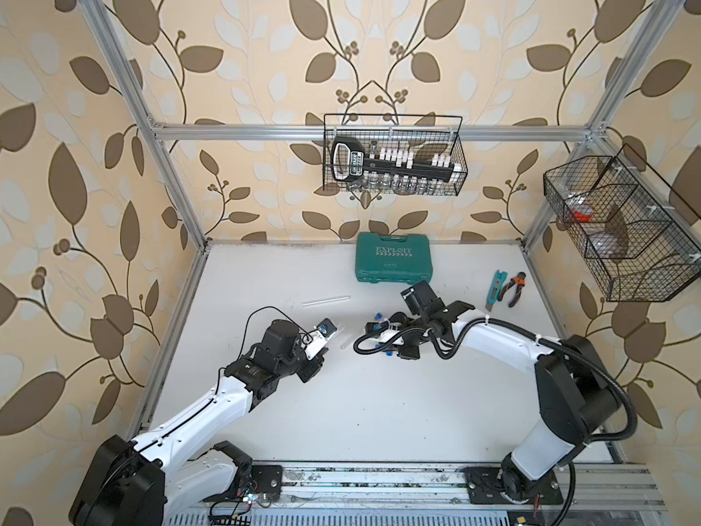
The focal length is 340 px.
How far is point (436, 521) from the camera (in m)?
0.716
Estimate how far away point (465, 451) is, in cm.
81.1
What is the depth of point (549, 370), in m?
0.462
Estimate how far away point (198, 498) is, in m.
0.565
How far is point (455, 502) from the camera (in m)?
0.733
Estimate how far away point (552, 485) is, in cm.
74.9
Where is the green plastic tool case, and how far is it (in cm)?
(412, 264), 111.0 cm
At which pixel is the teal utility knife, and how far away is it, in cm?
(500, 277), 111.7 cm
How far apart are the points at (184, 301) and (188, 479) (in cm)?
69.6
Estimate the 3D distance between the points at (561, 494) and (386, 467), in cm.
37.4
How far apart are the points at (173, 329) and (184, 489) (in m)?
0.643
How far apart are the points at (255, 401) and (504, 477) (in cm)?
51.0
